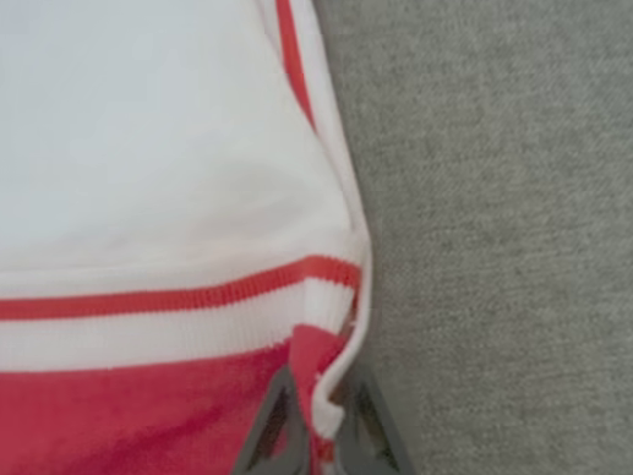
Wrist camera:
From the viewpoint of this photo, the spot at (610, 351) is 9.7 centimetres away.
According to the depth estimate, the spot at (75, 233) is 11.9 centimetres from the camera.
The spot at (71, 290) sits 11.7 centimetres from the camera.
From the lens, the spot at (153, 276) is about 11.5 centimetres away.
